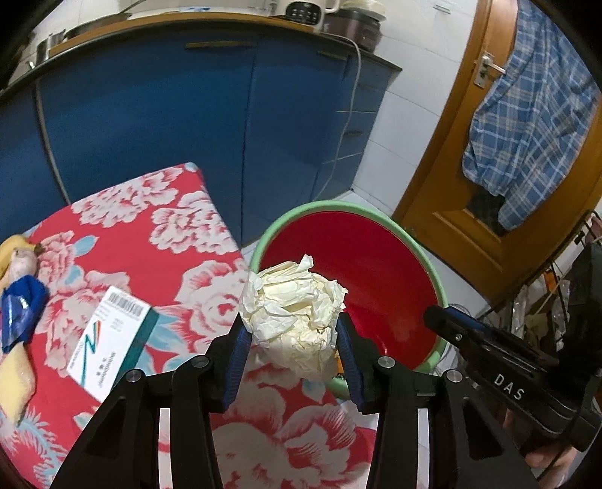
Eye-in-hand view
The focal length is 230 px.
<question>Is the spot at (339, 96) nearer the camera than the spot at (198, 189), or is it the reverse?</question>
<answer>the spot at (198, 189)</answer>
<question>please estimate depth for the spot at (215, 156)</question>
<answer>roughly 52.1 centimeters</answer>
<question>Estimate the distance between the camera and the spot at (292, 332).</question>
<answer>roughly 10.0 centimeters</answer>
